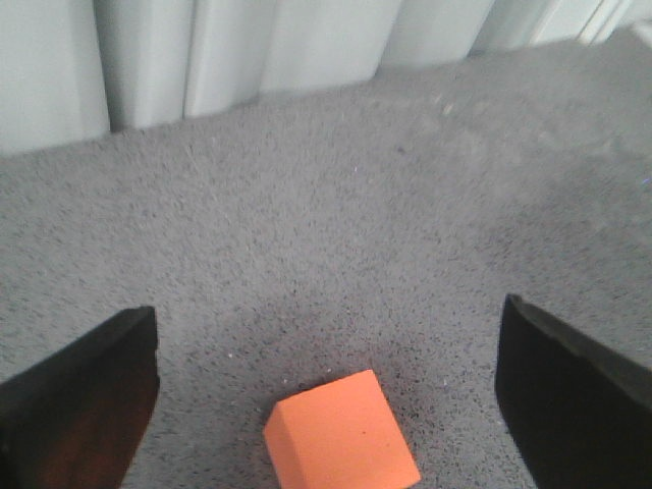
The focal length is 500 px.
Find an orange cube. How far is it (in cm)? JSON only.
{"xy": [333, 437], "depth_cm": 26.1}
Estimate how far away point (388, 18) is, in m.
0.525
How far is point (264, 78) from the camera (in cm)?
52.1
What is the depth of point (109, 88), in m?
0.418
